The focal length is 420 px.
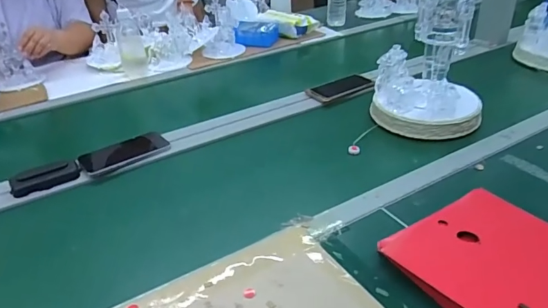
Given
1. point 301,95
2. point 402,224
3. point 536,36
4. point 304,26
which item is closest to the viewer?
point 402,224

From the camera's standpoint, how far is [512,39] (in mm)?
1260

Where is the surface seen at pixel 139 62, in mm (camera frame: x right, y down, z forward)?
(-369, -252, 1148)

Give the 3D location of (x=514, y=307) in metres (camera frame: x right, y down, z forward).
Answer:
(0.260, 0.167, 0.453)

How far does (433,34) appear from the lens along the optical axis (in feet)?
2.703

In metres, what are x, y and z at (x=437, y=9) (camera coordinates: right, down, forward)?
(0.315, -0.279, 0.804)

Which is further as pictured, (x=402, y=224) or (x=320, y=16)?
(x=320, y=16)

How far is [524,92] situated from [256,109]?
733 millimetres

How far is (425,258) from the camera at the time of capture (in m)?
0.525

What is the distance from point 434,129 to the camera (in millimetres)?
797

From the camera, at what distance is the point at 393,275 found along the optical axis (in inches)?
20.61

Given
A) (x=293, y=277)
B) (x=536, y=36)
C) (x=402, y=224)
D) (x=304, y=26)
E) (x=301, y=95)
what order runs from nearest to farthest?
1. (x=293, y=277)
2. (x=402, y=224)
3. (x=301, y=95)
4. (x=536, y=36)
5. (x=304, y=26)

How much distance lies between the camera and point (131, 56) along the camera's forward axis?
1.122m

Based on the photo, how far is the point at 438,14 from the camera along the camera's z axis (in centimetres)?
80.5

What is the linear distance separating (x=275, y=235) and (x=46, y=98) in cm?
77.7

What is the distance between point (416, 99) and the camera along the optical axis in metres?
0.836

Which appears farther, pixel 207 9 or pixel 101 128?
pixel 207 9

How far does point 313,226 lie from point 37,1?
1.160 metres

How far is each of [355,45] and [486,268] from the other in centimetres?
120.3

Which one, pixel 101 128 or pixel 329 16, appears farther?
pixel 329 16

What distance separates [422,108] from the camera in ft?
2.697

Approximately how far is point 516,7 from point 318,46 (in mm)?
605

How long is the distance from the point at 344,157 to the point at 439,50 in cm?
30.5
